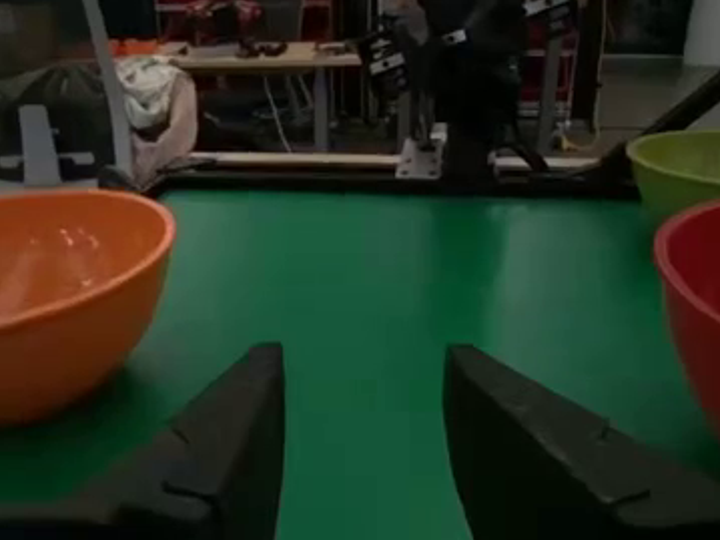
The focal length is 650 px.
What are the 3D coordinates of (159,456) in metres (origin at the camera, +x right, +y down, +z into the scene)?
(-0.021, 0.019, 0.066)

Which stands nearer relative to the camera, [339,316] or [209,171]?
[339,316]

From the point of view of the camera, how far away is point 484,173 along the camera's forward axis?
738 millimetres

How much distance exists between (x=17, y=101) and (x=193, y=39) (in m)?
1.411

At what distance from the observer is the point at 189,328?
0.479 m

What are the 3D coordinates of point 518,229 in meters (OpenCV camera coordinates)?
(0.154, -0.039, 0.647)

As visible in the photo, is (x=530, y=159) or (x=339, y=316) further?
(x=530, y=159)

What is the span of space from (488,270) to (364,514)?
0.964 feet

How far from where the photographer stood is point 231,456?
6.6 cm

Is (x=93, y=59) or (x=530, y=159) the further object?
(x=93, y=59)

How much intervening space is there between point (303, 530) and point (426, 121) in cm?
62.0

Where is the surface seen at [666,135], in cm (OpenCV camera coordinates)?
(28.8, -12.7, 62.8)

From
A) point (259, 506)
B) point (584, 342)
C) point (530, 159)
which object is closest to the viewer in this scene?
point (259, 506)

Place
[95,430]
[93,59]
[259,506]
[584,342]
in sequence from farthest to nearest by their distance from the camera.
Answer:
[93,59] → [584,342] → [95,430] → [259,506]

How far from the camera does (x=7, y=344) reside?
0.302m

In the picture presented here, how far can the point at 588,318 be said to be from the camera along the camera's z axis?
486 mm

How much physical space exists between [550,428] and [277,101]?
3.364 meters

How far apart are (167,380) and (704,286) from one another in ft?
1.058

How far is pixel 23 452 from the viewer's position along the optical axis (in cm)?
35.5

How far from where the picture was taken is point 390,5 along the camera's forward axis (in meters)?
2.417

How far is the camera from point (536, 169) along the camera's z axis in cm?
75.6

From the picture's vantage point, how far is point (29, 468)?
0.343 metres

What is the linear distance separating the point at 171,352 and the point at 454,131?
0.421m
